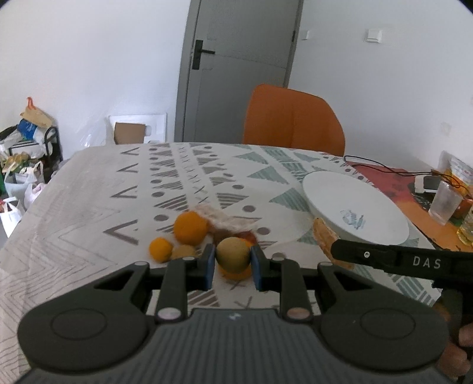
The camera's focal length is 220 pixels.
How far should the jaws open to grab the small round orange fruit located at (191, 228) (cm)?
3.7 cm
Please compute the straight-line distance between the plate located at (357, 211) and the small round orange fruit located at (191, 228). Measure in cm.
29.4 cm
